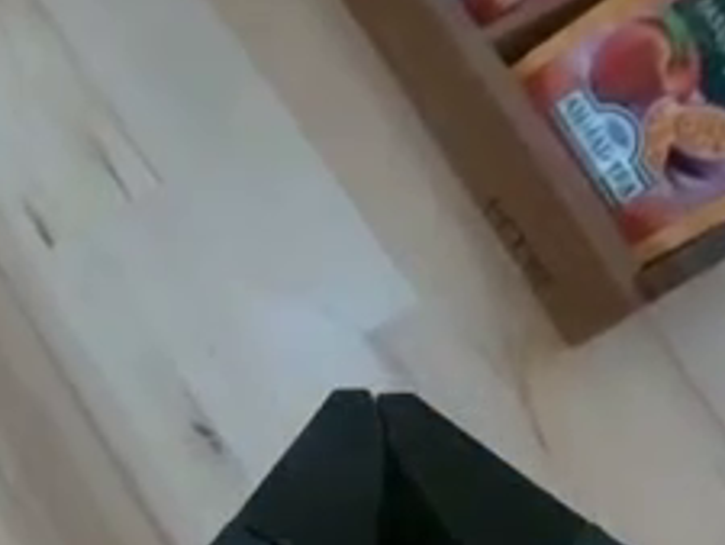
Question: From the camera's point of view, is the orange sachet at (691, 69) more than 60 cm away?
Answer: No

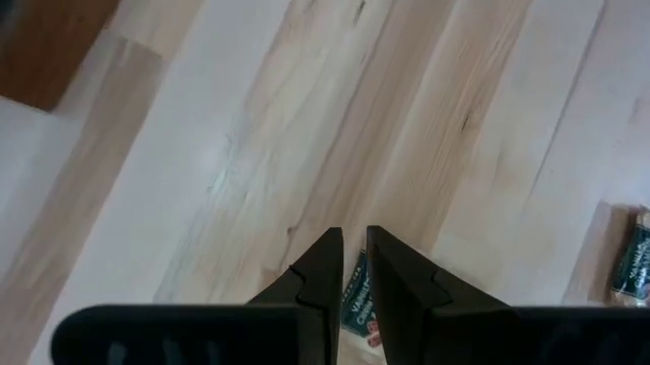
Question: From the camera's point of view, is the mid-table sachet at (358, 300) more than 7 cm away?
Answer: Yes

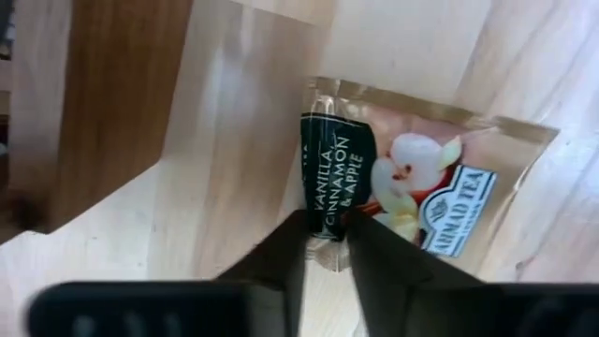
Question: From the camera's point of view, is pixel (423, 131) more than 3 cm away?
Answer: Yes

